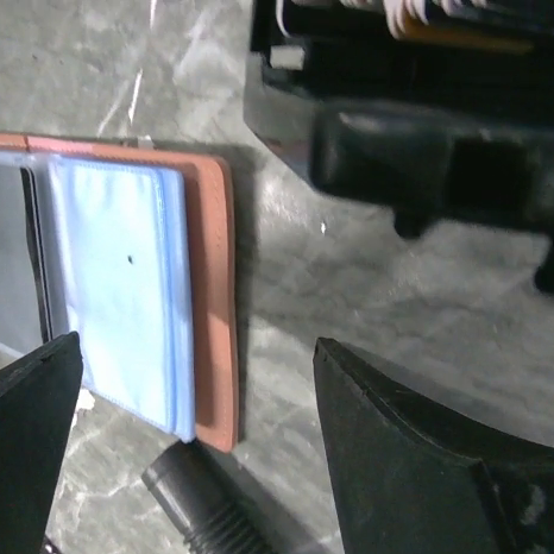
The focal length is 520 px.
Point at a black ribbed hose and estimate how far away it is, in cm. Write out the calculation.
Pixel: (193, 492)
Edge pixels: (184, 537), (238, 500)
Size in the image = sqrt((238 - 184)^2 + (537 - 500)^2) = 65 px
Actual size ≈ 2.3 cm
Depth = focal length * actual size / size in the image = 520 * 2.3 / 65 = 18.4 cm
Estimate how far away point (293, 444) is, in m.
0.173
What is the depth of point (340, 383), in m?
0.116
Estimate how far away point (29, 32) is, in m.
0.188
